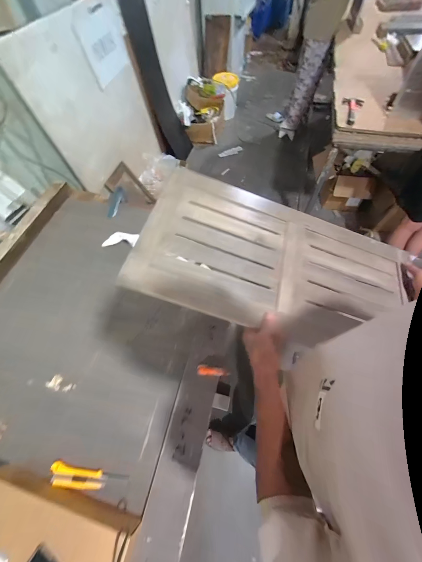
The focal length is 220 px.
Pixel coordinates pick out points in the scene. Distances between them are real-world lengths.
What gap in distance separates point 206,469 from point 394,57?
278.3cm

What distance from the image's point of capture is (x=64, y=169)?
4.587 ft

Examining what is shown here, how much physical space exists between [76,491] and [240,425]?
2.901ft

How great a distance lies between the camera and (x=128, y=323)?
0.72 metres

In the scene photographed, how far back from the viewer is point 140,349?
0.66 metres

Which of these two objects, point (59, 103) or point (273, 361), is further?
point (59, 103)

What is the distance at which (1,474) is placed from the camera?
18.77 inches

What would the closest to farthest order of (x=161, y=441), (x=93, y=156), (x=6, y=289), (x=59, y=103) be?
1. (x=161, y=441)
2. (x=6, y=289)
3. (x=59, y=103)
4. (x=93, y=156)

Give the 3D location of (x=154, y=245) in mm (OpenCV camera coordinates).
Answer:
(-130, -81, 516)

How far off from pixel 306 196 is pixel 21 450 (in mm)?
2348

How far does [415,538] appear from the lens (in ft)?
0.46

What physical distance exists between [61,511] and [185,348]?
407 millimetres

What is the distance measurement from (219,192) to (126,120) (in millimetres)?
1643

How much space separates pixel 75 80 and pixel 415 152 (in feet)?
6.17

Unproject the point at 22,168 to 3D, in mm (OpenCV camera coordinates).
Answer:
(-1019, -606, 1213)

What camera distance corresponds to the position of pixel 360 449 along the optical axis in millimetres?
193

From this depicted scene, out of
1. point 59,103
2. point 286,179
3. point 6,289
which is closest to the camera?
point 6,289

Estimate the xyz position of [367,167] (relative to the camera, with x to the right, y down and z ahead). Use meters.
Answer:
(1.173, -0.851, 1.675)

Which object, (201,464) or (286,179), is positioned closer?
(201,464)

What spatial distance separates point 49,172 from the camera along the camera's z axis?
4.383 ft

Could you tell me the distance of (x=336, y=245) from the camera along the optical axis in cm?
64.5

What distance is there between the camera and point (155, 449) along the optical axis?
54.1 centimetres

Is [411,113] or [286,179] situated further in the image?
[286,179]
